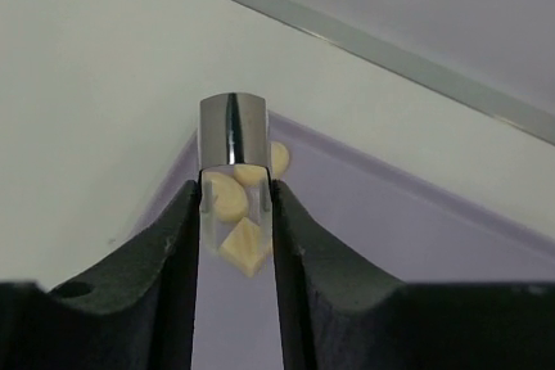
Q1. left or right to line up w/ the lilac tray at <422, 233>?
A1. Hmm, right.

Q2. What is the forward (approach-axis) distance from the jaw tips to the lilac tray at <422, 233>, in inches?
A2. 2.8 inches.

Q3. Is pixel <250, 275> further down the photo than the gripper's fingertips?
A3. Yes.

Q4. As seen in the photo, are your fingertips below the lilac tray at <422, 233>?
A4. No.

